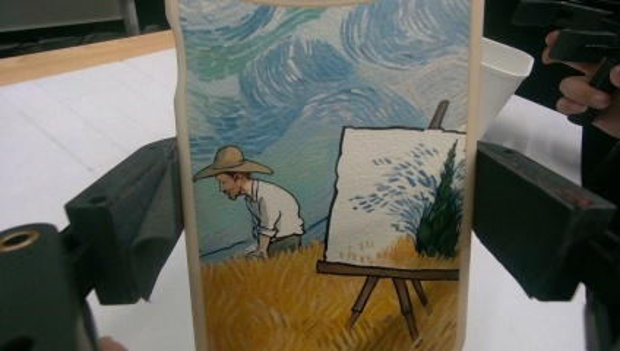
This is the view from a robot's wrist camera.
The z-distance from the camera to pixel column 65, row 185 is 8.7 inches.
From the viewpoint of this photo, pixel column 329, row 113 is 3.1 inches away.
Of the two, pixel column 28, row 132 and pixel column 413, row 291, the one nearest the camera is pixel column 413, row 291.
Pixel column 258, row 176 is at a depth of 3.2 inches.
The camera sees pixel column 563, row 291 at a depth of 2.7 inches.
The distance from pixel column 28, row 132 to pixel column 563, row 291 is 13.5 inches.
